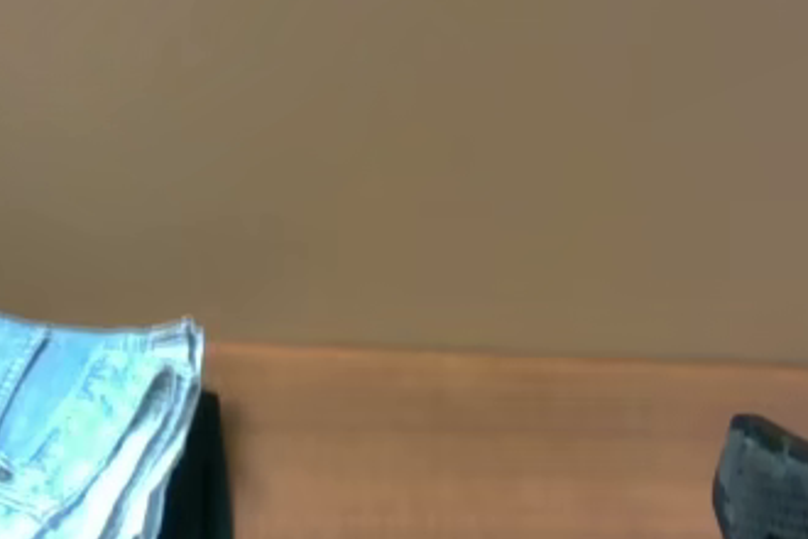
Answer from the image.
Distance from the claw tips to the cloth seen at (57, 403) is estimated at 41.3 centimetres.
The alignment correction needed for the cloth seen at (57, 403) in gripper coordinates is 16.4 centimetres to the left and 25.1 centimetres down.
